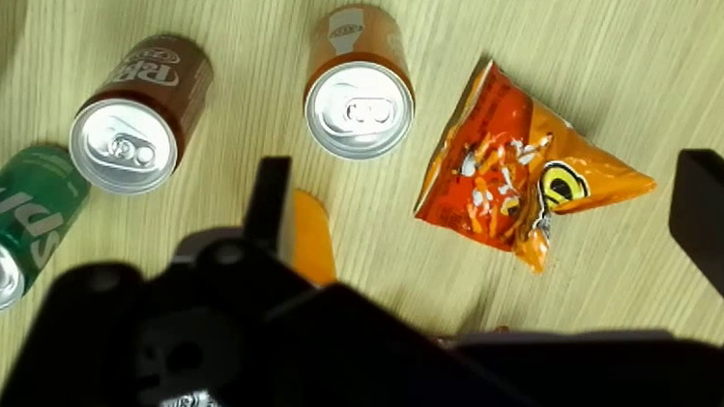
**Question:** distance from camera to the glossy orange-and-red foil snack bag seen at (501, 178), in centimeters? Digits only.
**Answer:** 43.5

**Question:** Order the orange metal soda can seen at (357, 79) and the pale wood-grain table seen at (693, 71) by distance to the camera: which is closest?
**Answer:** orange metal soda can

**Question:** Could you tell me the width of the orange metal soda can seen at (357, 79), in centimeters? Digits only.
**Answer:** 5.2

